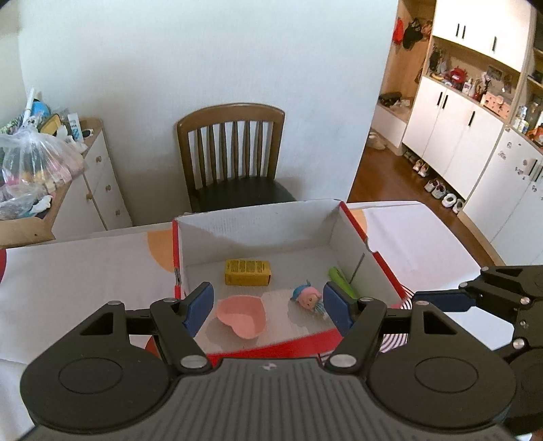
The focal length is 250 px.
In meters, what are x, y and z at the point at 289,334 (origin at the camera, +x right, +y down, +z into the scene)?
(0.030, 0.158, 0.347)

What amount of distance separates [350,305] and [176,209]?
123.9 cm

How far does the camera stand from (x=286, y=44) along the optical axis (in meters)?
0.809

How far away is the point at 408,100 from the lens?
2329 mm

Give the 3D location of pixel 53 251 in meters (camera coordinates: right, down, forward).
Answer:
(-0.455, 0.053, 0.390)

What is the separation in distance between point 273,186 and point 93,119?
85.0cm

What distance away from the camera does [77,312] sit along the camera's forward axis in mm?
322

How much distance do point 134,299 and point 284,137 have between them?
0.976 metres

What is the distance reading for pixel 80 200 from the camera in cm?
60.5

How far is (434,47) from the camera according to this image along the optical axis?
156.7 centimetres

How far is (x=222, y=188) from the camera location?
44.14 inches

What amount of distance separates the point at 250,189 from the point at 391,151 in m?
2.150

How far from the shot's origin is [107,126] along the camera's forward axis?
81.9cm

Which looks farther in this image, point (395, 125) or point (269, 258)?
point (395, 125)

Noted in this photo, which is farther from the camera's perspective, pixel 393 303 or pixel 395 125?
pixel 395 125

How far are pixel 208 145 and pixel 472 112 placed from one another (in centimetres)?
205.4

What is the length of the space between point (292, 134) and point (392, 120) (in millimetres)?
1931

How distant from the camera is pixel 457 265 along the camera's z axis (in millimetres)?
464

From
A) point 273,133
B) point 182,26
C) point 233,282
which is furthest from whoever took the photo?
point 273,133

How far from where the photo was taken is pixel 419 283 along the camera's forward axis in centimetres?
42.8

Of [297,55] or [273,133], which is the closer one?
[297,55]

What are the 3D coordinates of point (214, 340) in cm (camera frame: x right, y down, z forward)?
(-7.8, 16.2, 33.2)

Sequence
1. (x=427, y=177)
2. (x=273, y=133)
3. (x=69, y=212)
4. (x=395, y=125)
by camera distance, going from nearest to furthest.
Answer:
(x=69, y=212) → (x=273, y=133) → (x=427, y=177) → (x=395, y=125)
